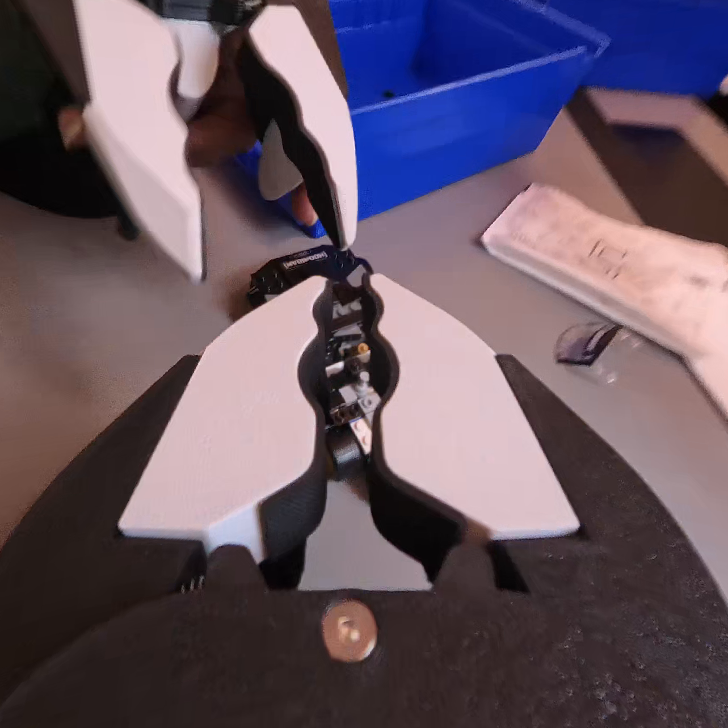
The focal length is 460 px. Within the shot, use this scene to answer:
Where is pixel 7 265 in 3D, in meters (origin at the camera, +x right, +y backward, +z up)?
(-0.222, -0.271, 0.064)

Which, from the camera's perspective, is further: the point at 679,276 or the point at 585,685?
the point at 679,276

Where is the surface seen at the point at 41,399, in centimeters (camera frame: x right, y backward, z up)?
(-16.6, -23.3, -1.5)

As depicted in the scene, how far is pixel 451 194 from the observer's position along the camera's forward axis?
377 millimetres

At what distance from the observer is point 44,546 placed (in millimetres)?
64

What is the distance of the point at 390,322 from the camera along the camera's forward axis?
105 millimetres

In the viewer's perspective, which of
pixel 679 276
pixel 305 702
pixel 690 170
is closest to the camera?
pixel 305 702

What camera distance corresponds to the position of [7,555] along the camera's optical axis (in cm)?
6.3

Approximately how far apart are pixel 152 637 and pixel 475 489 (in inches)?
1.78

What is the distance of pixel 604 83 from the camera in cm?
52.6

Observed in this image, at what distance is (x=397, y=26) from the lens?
439 mm

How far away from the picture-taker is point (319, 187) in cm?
15.6

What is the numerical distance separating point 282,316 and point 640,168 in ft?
1.596

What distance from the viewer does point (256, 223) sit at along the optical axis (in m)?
0.324

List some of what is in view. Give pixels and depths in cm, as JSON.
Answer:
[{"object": "white paper bag", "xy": [630, 272], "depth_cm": 34.6}, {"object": "blue bin", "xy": [471, 130], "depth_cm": 32.8}, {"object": "black Lego car", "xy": [350, 378], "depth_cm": 23.6}]

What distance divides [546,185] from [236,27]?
32.9cm

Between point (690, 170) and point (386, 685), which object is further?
point (690, 170)

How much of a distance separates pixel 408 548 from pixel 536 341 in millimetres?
255
